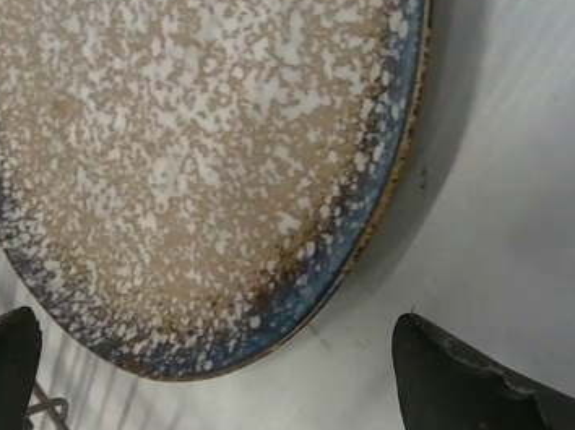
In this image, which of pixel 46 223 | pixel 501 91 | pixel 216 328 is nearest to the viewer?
pixel 501 91

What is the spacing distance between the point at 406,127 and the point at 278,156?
0.055 m

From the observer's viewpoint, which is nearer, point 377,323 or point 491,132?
point 491,132

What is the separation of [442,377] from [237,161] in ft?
0.357

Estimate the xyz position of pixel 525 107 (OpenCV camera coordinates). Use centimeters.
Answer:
(5.4, -2.4, 15.0)

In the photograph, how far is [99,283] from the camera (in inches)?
10.66

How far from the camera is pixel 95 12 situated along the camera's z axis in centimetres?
24.7

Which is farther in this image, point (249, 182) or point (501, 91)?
point (249, 182)

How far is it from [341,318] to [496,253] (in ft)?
0.179

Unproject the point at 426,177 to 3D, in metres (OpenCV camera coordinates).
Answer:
(0.036, -0.009, 0.169)

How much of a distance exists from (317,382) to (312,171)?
2.77 inches

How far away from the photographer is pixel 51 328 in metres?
0.333

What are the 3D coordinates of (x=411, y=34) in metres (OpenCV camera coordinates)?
(0.027, -0.039, 0.144)

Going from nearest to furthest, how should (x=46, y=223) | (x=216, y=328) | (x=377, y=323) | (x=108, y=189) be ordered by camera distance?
1. (x=377, y=323)
2. (x=216, y=328)
3. (x=108, y=189)
4. (x=46, y=223)

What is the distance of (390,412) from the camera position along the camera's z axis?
187mm

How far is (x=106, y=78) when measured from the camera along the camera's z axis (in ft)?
0.817

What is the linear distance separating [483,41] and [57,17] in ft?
0.611

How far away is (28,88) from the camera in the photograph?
29.3 centimetres

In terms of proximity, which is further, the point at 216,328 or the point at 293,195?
the point at 216,328

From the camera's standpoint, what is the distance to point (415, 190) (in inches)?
6.78

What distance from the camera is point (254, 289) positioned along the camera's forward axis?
0.204 metres

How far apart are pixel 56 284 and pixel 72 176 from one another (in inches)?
2.04

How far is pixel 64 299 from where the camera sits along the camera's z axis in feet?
0.925
